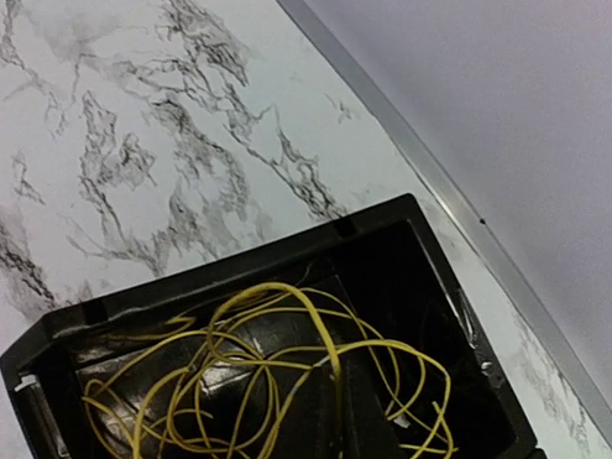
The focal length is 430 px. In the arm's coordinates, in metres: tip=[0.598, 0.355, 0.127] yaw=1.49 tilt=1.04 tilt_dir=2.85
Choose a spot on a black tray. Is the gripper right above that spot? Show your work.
Black tray: at (380, 256)
Spot straight below the gripper: (256, 392)
Error right in the picture ≈ 0.041 m
Error up in the picture ≈ 0.056 m
Picture right, in the arm's axes = (cos(yaw), sin(yaw)) = (cos(1.49), sin(1.49)) = (0.081, 0.997)
Picture up, in the arm's axes = (-sin(yaw), cos(yaw)) = (-0.997, 0.081)
Move = error right · picture right + error up · picture up = 0.041 · (0.081, 0.997) + 0.056 · (-0.997, 0.081) = (-0.053, 0.045) m
Goal = tip + move = (0.598, 0.355) + (-0.053, 0.045) = (0.545, 0.400) m
Distance to move = √((-0.053)² + 0.045²) = 0.070 m
Lined up (within 0.02 m)? 0.070 ≥ 0.02, so no
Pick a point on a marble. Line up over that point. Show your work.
Marble: at (148, 126)
Spot straight below the gripper: (256, 392)
Error right in the picture ≈ -0.073 m
Error up in the picture ≈ 0.137 m
Picture right, in the arm's axes = (cos(yaw), sin(yaw)) = (cos(1.49), sin(1.49)) = (0.081, 0.997)
Picture up, in the arm's axes = (-sin(yaw), cos(yaw)) = (-0.997, 0.081)
Move = error right · picture right + error up · picture up = -0.073 · (0.081, 0.997) + 0.137 · (-0.997, 0.081) = (-0.143, -0.062) m
Goal = tip + move = (0.598, 0.355) + (-0.143, -0.062) = (0.455, 0.293) m
Distance to move = √((-0.143)² + (-0.062)²) = 0.156 m
Lined up before moving (within 0.02 m)? 0.156 ≥ 0.02, so no
